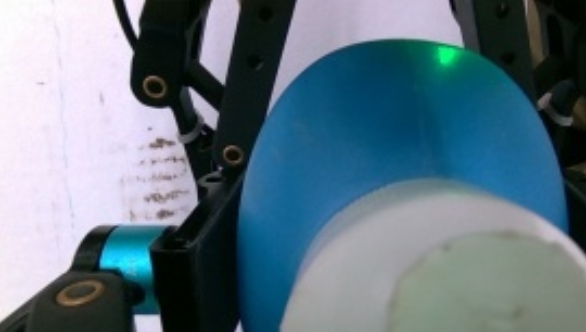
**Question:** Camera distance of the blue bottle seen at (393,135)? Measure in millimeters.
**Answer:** I'd estimate 74 mm.

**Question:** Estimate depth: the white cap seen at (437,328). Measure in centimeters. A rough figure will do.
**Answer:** Depth: 5 cm.

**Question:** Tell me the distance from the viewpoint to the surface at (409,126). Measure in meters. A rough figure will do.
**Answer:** Around 0.07 m.

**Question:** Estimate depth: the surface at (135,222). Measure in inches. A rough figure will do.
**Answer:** It's about 12 in away.

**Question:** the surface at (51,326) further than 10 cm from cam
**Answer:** No

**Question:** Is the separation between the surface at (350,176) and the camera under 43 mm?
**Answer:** No

